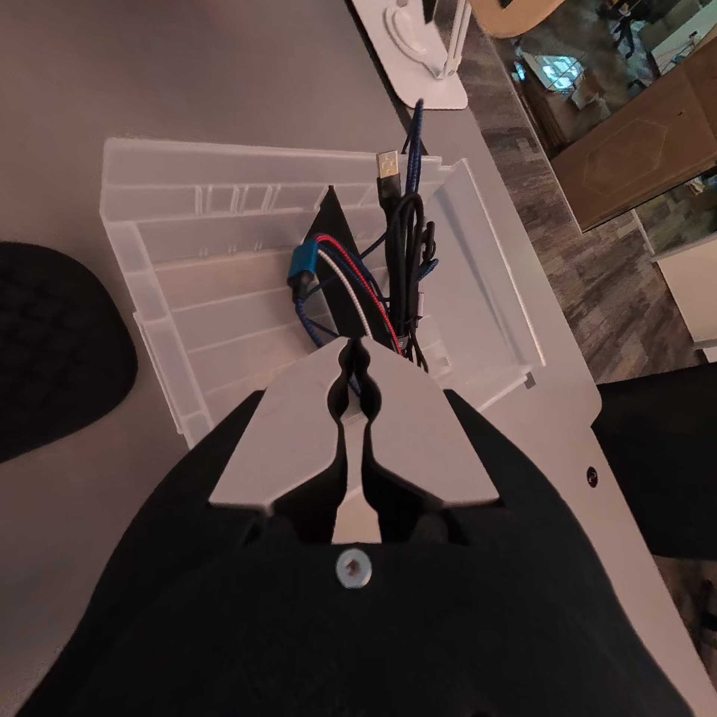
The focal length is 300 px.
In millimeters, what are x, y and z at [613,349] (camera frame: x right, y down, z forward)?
(1823, -63, 2148)

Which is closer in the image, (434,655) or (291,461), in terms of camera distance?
(434,655)

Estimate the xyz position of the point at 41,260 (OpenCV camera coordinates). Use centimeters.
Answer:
(-20.0, -6.2, 19.0)

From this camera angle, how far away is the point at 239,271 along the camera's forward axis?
0.264 m

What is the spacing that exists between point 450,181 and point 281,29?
0.882 feet

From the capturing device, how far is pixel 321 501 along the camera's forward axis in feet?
0.232

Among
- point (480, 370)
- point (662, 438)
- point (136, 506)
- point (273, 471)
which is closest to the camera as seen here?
point (273, 471)

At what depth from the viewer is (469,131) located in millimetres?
485

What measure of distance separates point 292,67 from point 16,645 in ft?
1.732

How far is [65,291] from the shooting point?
0.192 metres

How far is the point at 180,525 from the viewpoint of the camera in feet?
0.197

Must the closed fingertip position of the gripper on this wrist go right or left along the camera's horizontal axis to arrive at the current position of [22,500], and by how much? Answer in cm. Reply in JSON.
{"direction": "left", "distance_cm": 19.7}

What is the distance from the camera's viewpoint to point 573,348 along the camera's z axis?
1.686 feet

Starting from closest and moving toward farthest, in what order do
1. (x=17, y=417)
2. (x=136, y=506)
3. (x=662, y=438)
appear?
(x=17, y=417) → (x=136, y=506) → (x=662, y=438)

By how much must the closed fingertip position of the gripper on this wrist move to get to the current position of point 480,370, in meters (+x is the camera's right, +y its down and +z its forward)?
(0.137, 0.020, 0.189)

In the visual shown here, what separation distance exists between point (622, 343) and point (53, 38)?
9.787 ft

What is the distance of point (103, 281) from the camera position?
0.218 m

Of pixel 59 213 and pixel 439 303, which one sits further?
pixel 439 303

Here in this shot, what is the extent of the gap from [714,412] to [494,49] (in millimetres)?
2931

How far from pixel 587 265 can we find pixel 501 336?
2541 mm

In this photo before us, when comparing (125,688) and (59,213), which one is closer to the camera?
(125,688)

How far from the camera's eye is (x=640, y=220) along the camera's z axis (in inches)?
117.91

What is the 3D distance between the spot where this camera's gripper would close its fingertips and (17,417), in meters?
0.199

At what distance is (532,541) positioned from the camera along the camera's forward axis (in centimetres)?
5.7

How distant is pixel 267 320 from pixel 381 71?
0.403 meters

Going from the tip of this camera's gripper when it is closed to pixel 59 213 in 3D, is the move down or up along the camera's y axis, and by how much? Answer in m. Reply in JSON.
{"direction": "up", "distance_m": 0.096}

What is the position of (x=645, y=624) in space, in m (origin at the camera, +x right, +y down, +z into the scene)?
(0.489, 0.453, 0.513)
